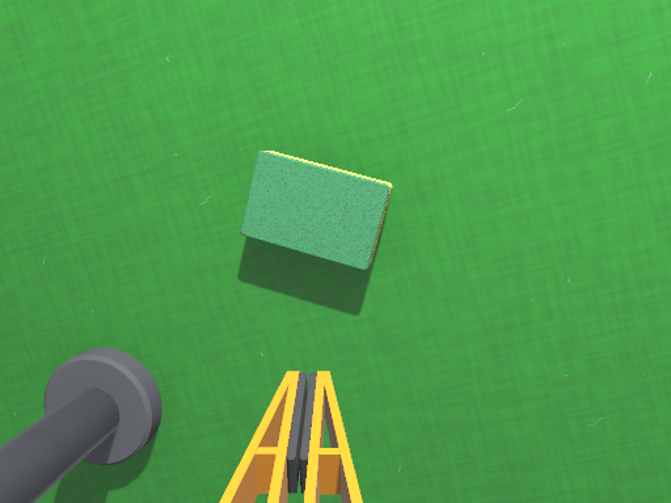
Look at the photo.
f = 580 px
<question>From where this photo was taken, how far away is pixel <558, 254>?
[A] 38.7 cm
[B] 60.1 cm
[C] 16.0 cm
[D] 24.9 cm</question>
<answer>[A]</answer>
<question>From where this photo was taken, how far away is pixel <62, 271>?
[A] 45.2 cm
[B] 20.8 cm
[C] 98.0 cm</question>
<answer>[A]</answer>
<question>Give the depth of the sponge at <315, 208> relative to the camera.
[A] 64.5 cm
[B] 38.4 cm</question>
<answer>[B]</answer>
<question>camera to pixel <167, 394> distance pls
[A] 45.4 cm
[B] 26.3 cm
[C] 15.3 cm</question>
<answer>[A]</answer>
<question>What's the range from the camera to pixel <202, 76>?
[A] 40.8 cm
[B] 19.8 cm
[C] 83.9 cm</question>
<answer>[A]</answer>
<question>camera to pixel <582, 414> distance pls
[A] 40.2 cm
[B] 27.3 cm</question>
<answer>[A]</answer>
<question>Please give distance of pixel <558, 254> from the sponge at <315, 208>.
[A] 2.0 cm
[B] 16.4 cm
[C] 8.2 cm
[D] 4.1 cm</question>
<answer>[B]</answer>
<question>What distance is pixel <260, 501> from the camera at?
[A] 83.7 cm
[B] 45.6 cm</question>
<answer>[B]</answer>
